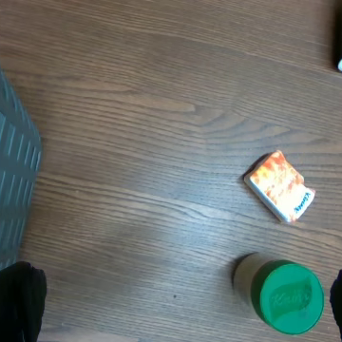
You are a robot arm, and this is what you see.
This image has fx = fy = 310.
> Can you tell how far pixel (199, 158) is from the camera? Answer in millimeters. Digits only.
384
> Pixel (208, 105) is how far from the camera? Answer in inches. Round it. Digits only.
16
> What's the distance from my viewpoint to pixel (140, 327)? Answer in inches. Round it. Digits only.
14
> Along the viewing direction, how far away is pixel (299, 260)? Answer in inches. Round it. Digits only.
15
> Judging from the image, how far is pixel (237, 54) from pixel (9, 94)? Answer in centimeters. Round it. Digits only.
29
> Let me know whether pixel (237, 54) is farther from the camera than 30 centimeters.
Yes.
